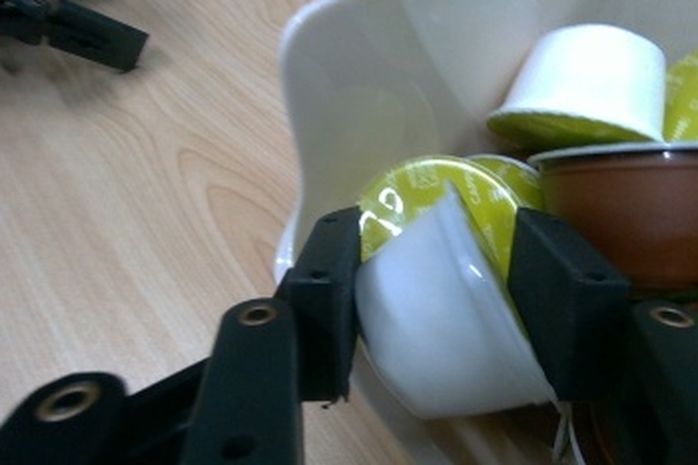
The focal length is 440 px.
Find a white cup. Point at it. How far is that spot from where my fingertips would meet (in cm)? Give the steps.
Where the fingertips would meet: pixel (428, 250), depth ≈ 11.2 cm
White cup: pixel (449, 350), depth ≈ 8.1 cm
Ahead = object depth − fingertip depth = 8.1 − 11.2 = -3.1 cm
Right of the fingertips ≈ 0.2 cm
Down from the fingertips ≈ 1.7 cm
Straight-line distance = √(ahead² + right² + down²) = √((-3.1)² + 0.2² + 1.7²) = 3.5 cm
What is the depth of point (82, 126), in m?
0.217
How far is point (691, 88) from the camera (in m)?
0.124
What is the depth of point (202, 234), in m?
0.184
